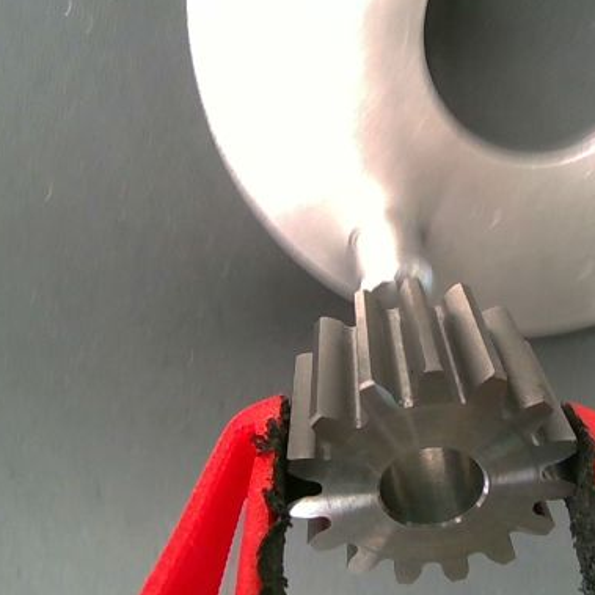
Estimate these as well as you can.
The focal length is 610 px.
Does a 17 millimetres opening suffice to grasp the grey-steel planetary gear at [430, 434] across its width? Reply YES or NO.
NO.

